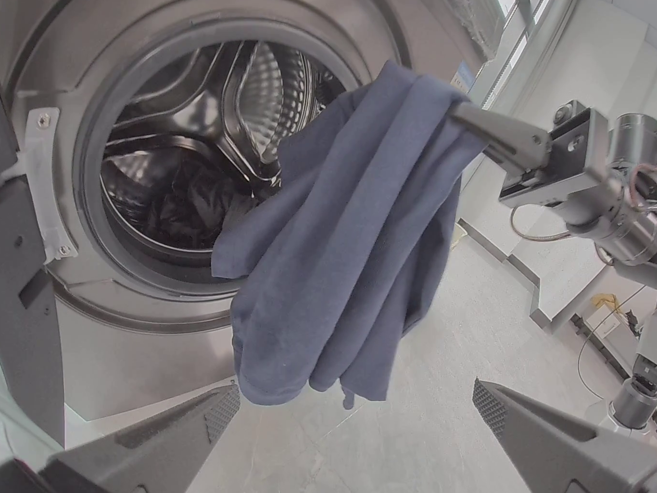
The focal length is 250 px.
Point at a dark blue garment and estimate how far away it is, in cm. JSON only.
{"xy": [343, 255], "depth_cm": 16.4}
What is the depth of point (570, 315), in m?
1.378
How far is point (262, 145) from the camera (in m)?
0.513
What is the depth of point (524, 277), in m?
2.199
